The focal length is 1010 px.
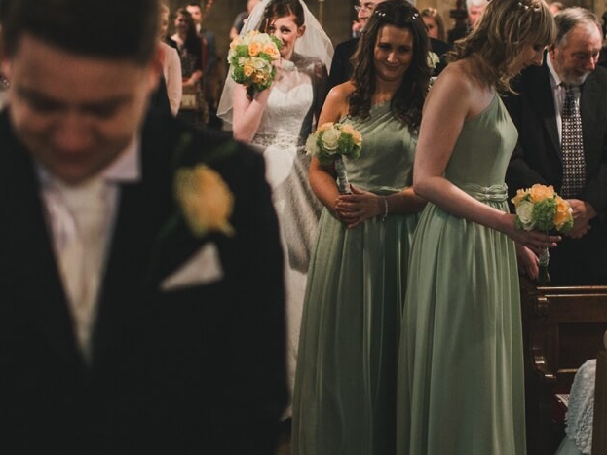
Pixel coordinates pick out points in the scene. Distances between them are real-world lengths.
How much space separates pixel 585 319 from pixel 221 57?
18.0 metres

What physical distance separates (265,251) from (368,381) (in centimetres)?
234

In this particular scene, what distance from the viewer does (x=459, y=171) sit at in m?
3.12

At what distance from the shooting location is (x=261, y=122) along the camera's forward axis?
4744mm

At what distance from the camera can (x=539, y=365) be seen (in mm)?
3379

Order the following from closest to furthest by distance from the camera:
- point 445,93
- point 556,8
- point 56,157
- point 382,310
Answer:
point 56,157, point 445,93, point 382,310, point 556,8

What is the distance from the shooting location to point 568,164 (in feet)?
12.3

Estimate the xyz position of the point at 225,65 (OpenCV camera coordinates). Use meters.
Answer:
(-1.69, -3.51, 21.74)

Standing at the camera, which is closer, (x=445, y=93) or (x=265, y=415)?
(x=265, y=415)

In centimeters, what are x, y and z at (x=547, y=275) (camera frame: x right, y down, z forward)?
(88, 17, 360)

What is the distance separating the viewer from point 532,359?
3449 millimetres

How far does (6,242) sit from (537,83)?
2.83 meters

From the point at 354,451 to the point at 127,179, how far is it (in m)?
2.56

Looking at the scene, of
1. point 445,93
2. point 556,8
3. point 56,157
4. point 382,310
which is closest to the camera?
point 56,157

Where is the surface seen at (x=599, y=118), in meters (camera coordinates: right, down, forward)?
(1.12, -0.41, 3.74)

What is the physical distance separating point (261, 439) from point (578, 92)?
274 centimetres

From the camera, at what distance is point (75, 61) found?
3.85 ft

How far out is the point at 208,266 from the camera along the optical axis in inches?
51.3

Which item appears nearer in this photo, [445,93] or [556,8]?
[445,93]

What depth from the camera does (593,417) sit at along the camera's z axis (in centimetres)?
291

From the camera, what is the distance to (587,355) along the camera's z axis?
148 inches

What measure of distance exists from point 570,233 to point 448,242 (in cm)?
40

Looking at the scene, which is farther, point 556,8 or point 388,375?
point 556,8
